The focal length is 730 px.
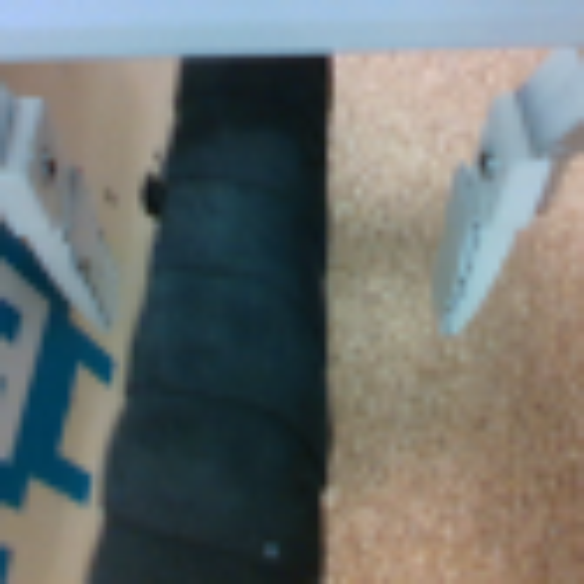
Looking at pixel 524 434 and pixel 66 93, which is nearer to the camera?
pixel 66 93

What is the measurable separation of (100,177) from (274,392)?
0.13 m

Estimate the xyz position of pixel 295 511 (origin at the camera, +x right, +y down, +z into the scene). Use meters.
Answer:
(0.000, 0.028, 0.093)

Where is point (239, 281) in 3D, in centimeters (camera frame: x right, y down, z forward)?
(-0.8, -0.2, 10.2)

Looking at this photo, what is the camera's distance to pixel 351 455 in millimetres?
249

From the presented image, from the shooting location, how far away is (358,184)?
29.9 centimetres

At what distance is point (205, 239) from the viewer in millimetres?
105

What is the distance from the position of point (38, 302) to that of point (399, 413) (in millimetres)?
131

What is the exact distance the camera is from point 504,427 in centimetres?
24.1

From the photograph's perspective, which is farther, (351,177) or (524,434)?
(351,177)

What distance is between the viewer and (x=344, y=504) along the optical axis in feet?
0.79

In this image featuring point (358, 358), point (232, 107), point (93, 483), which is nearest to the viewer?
point (232, 107)

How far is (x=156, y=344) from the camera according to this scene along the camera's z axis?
0.325ft

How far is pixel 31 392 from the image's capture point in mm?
165

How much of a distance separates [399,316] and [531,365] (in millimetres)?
49

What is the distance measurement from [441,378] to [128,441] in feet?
0.57

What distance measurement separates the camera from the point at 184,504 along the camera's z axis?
8.9 cm

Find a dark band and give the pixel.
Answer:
(225, 316)
